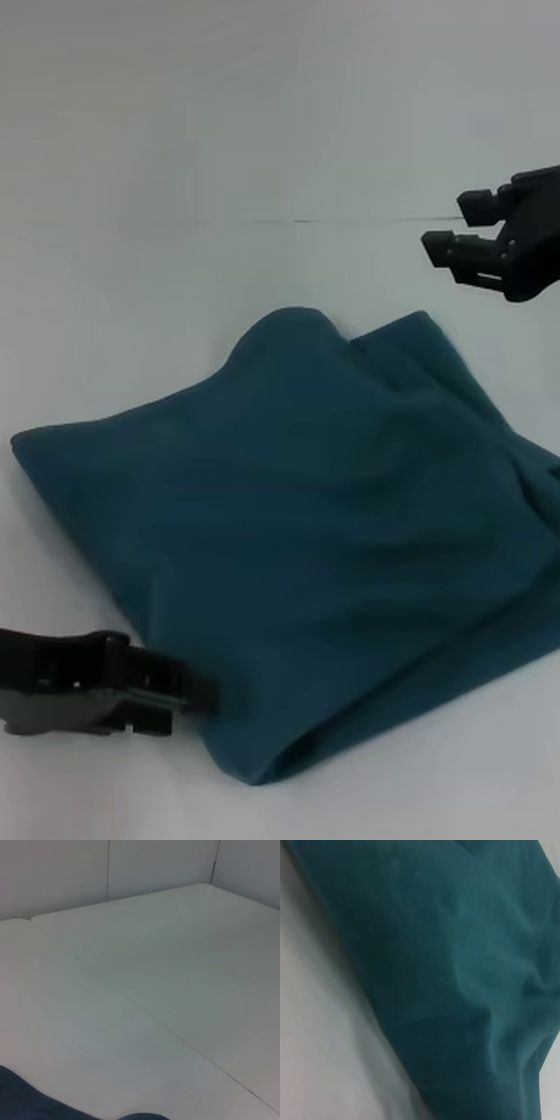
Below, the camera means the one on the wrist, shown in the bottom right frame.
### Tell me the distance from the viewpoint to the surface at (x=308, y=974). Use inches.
approximately 6.4 in

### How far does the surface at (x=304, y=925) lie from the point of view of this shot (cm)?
approximately 16.7 cm

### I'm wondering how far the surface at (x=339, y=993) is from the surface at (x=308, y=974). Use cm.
approximately 1.9 cm

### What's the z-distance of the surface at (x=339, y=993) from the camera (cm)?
approximately 17.6 cm

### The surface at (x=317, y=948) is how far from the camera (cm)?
approximately 17.0 cm

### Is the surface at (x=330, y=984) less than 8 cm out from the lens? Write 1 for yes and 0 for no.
0

